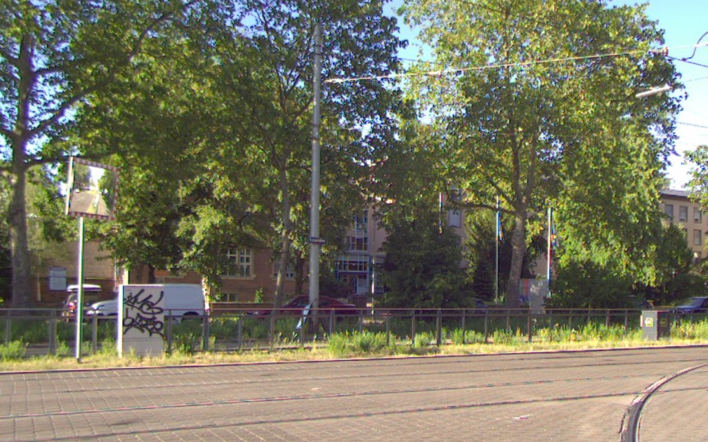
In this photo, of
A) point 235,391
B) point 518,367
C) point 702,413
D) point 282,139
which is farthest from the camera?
point 282,139

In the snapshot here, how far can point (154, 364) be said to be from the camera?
11.3m

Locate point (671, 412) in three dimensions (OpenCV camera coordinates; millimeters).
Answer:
(3475, 2012, 7255)

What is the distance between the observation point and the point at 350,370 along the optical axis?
10615 millimetres

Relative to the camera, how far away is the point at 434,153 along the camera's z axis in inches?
1226

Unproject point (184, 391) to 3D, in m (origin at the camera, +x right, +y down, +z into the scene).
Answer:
(-2.10, 2.04, 8.56)

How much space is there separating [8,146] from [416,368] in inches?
697

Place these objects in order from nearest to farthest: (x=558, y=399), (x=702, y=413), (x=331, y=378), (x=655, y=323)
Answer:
(x=702, y=413) < (x=558, y=399) < (x=331, y=378) < (x=655, y=323)

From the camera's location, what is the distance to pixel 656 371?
36.5 feet

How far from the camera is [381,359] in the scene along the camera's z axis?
12.2m

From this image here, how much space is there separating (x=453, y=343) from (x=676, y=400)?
23.8 feet

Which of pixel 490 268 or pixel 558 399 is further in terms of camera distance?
pixel 490 268

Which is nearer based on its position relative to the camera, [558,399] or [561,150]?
[558,399]

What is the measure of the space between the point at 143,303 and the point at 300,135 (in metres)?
12.9

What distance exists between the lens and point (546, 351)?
44.9ft

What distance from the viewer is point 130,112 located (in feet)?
91.1

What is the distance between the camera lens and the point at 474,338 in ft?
51.8

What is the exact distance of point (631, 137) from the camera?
181 ft

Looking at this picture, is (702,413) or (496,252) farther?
(496,252)

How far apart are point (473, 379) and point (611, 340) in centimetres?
839

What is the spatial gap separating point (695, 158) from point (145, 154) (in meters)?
33.4

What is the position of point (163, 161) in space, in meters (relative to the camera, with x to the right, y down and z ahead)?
(-7.99, -2.39, 29.91)

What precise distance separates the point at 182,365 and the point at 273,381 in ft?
7.95
